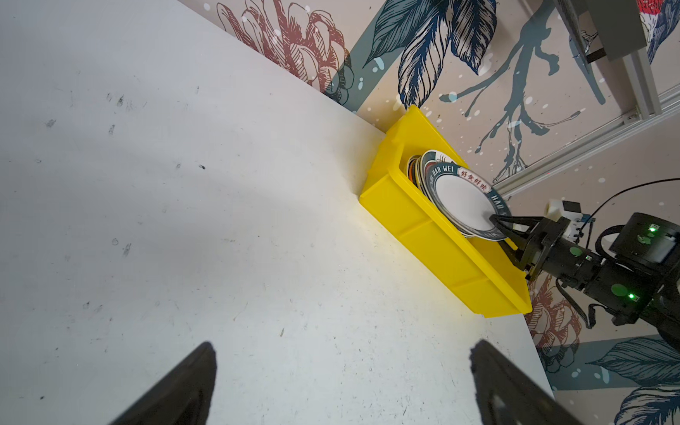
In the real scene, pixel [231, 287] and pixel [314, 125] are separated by 299 millimetres, point to point.
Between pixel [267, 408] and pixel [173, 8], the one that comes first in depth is pixel [267, 408].
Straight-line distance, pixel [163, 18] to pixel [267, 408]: 462 millimetres.
